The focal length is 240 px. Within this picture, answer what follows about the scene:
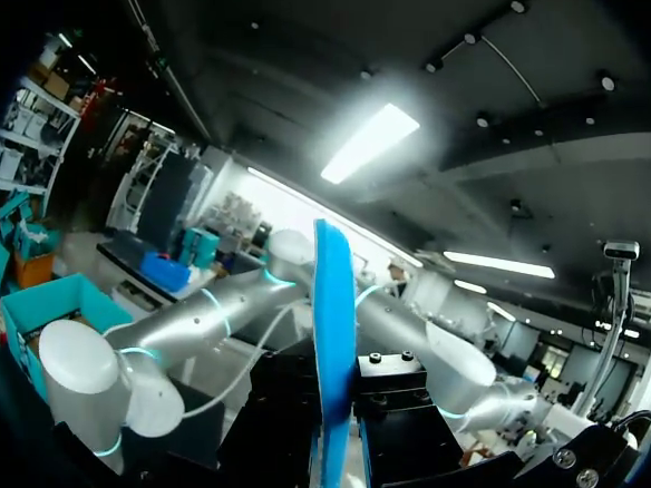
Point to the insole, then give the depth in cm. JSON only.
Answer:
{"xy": [332, 366], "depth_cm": 7.7}

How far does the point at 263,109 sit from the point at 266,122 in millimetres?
360

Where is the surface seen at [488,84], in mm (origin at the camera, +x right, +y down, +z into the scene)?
(1368, -1395, 1297)

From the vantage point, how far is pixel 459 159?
2.307 metres

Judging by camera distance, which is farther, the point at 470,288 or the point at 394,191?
the point at 470,288

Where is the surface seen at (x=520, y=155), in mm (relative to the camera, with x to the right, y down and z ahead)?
(1732, -820, 1468)

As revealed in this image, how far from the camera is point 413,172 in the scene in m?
3.244

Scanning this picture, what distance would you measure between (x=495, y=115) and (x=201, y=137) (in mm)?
6340

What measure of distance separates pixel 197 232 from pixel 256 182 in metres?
4.003

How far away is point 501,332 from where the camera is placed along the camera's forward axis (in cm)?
479.6

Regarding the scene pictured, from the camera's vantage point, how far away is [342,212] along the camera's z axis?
17.944 feet

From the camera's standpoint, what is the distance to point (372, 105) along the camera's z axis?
2467 mm

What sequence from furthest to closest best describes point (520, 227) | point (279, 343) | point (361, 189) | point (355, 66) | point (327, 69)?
point (361, 189) > point (520, 227) > point (327, 69) > point (355, 66) > point (279, 343)

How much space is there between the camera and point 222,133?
202.76 inches

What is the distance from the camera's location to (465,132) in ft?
6.609

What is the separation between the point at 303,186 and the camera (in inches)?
212.74

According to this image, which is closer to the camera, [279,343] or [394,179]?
[279,343]

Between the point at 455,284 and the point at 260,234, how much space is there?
16.374 ft
